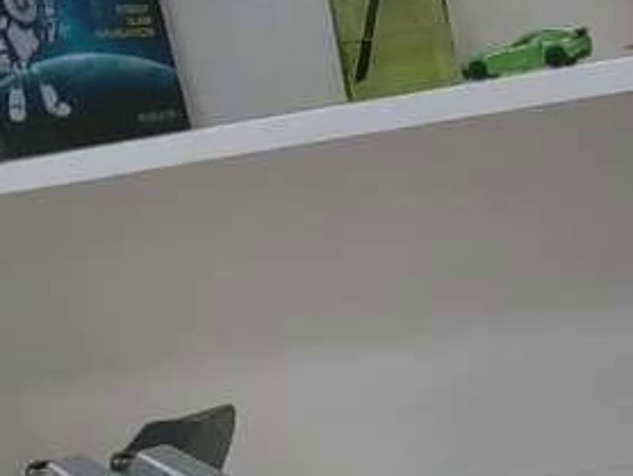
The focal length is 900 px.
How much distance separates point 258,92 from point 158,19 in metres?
0.099

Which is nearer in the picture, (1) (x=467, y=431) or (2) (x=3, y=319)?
(1) (x=467, y=431)

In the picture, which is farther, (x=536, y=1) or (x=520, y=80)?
(x=536, y=1)

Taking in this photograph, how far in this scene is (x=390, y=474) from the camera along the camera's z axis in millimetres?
798

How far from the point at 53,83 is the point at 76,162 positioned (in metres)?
0.178

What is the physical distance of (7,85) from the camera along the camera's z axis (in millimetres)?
614

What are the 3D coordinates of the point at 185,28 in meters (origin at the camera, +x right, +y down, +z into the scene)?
(-0.108, -0.175, 0.758)

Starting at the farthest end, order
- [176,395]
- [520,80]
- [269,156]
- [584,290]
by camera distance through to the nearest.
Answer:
[176,395], [584,290], [269,156], [520,80]

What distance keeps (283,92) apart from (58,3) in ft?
0.621

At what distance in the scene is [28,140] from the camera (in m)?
0.618

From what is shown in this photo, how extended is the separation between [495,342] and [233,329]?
0.230 m

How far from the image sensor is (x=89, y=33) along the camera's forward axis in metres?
0.683

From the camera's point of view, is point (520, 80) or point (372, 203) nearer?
point (520, 80)

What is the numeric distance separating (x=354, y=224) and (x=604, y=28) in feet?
0.855

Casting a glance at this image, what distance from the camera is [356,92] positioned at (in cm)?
64.9

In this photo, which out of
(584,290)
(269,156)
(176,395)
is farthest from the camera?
(176,395)

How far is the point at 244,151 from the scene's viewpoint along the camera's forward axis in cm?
46.3

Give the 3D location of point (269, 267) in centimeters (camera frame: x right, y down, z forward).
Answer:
(-3.9, 2.5, 78.7)

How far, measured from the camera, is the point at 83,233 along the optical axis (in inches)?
32.15

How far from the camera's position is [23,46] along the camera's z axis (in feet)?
2.067

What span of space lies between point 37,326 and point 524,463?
0.454 metres

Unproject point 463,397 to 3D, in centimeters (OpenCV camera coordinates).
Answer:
(12.8, 13.8, 77.2)

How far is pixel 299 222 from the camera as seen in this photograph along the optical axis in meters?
0.774
